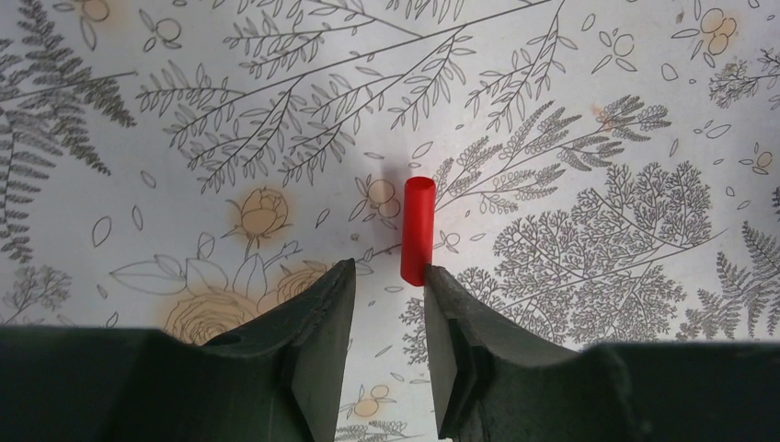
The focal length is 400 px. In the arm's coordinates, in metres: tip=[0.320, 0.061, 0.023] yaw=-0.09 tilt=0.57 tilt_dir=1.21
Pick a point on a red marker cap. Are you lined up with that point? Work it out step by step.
Red marker cap: at (418, 230)
Spot straight below the gripper: (381, 261)
Gap right in the picture ≈ 0.011 m
Gap up in the picture ≈ 0.018 m
Picture right, in the arm's axes = (cos(yaw), sin(yaw)) = (cos(-0.09), sin(-0.09)) = (0.996, -0.090)
Picture up, in the arm's axes = (-sin(yaw), cos(yaw)) = (0.090, 0.996)
Move = gap right × picture right + gap up × picture up = 0.011 × (0.996, -0.090) + 0.018 × (0.090, 0.996) = (0.013, 0.017) m
Target = tip + move = (0.320, 0.061) + (0.013, 0.017) = (0.333, 0.078) m
Distance to move = √(0.013² + 0.017²) = 0.021 m
Lined up (within 0.02 m)? 0.021 ≥ 0.02, so no
